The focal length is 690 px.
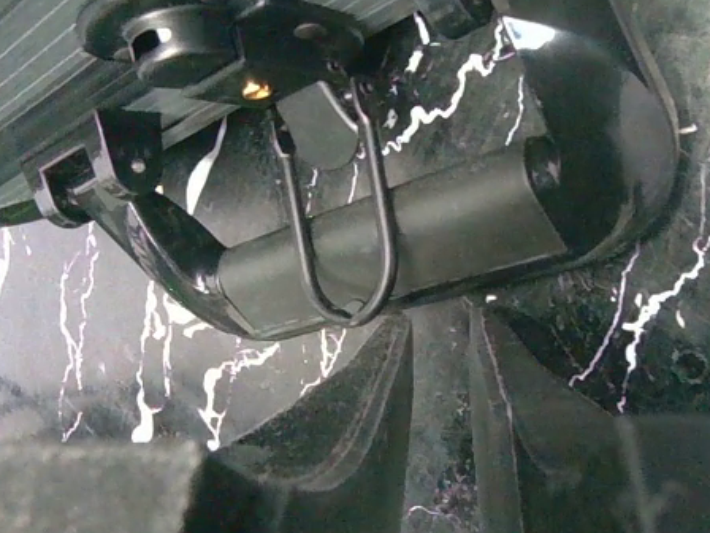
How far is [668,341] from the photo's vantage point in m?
0.127

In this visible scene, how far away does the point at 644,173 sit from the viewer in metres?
0.109

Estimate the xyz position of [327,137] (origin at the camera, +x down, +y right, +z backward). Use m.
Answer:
(-0.027, -0.005, -0.146)

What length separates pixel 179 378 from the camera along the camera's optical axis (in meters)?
0.229

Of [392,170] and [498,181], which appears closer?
[498,181]

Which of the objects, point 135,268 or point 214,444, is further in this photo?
point 135,268

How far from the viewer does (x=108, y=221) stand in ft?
0.588

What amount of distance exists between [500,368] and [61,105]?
0.106 meters

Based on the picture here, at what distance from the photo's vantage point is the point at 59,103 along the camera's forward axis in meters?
0.150

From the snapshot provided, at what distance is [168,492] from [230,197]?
0.547 ft

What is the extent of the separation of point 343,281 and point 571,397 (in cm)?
6.8

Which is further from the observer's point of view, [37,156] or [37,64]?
[37,156]

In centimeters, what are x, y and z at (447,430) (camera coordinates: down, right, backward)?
(3.9, 2.2, -16.3)

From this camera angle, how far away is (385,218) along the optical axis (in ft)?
0.448

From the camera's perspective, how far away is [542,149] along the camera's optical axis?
0.385ft

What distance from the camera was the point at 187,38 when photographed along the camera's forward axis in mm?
115

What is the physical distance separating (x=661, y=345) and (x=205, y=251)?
0.111 meters

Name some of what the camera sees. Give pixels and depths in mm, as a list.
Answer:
- latch (205, 21): 116 mm
- black carry handle (411, 227): 136 mm
